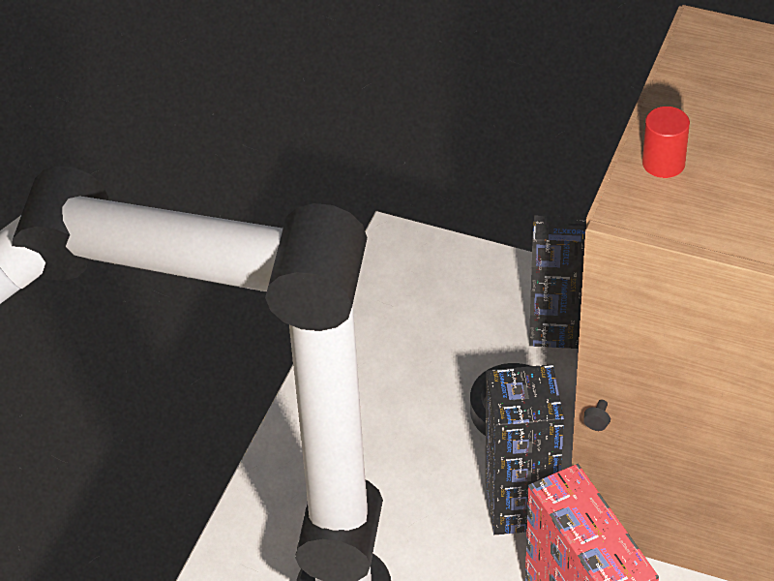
Depth to the point at (x=727, y=578), please. I need it in m. Digits only.
Answer:
2.33
How far is the cylinder seen at (x=666, y=141) from me, looking through this camera? I need it in m. Digits only.
Answer:
2.02
Could you figure out which of the point at (x=387, y=158) and the point at (x=667, y=513) is farther away?
Answer:
point at (x=387, y=158)
is the box seen at (x=556, y=281) behind the point at (x=599, y=203) depth-wise
Answer:
Yes
What distance separates the point at (x=714, y=547) from the camera? I need it in m. Digits only.
Answer:
2.30
Compute the depth of the point at (x=521, y=238) in camera coordinates. I need it in m. Digits only.
Answer:
3.70
Depth estimate for the point at (x=271, y=378), please. I need it in m. Digits only.
Answer:
3.51
